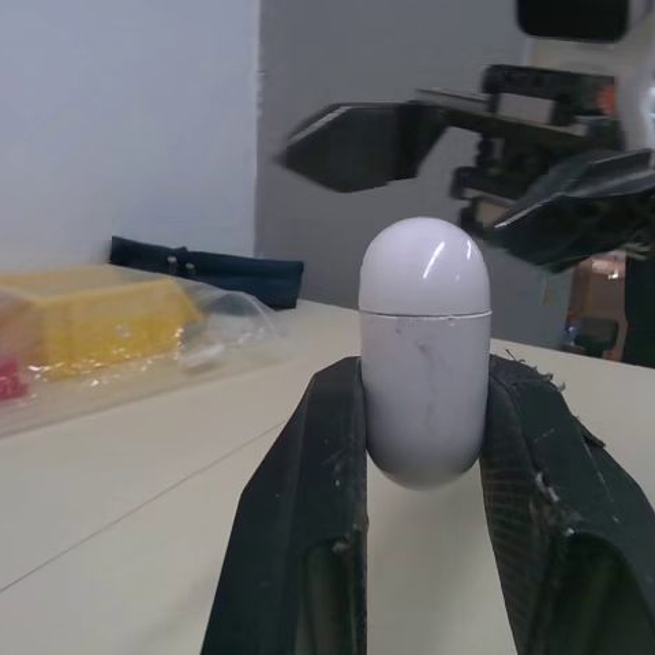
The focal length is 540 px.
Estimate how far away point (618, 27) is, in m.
0.170
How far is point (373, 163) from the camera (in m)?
0.193
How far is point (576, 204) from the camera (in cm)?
13.9
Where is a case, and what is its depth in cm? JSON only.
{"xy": [425, 350], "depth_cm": 8.0}
